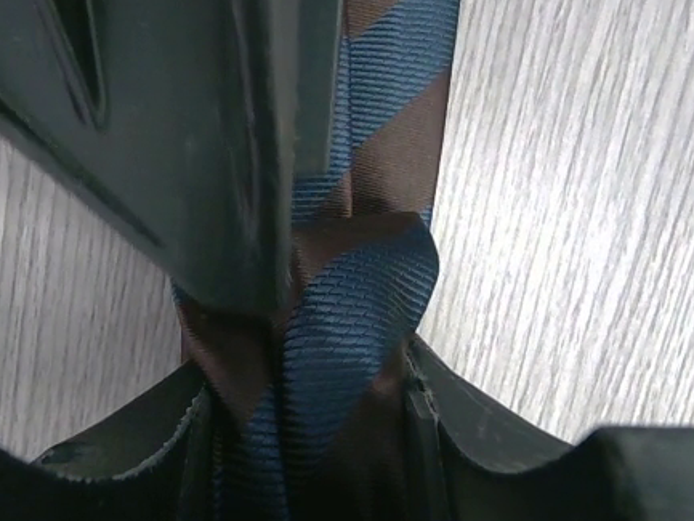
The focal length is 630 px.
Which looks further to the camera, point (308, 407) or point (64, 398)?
point (64, 398)

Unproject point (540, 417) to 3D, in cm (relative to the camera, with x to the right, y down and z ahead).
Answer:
(5.0, 4.0, 16.3)

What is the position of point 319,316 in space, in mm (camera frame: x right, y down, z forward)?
(-4, 9, 97)

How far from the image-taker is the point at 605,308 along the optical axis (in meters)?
0.159

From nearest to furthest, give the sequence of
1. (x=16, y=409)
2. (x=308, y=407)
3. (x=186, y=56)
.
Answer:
(x=186, y=56) < (x=308, y=407) < (x=16, y=409)

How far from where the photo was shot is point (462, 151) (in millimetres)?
150

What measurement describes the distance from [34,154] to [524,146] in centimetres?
11.1

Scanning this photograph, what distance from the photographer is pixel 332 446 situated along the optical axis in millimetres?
95

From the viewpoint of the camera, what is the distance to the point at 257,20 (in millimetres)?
62

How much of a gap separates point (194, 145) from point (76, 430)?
4.36 inches

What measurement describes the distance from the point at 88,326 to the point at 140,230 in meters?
0.080

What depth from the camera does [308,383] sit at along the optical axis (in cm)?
9.5

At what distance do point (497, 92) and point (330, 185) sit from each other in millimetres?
51

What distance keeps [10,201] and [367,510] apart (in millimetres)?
109

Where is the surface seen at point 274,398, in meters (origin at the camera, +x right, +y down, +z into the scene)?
(-0.011, 0.020, 0.093)

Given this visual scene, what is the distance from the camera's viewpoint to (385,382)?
100 mm

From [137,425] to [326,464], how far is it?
2.9 centimetres

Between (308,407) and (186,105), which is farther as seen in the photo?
(308,407)

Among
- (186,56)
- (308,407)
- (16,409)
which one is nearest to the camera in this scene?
(186,56)

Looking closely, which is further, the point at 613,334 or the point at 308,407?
the point at 613,334

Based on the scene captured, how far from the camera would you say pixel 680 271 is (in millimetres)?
159

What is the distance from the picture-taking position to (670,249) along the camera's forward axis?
6.21 inches

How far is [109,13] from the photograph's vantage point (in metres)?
0.066
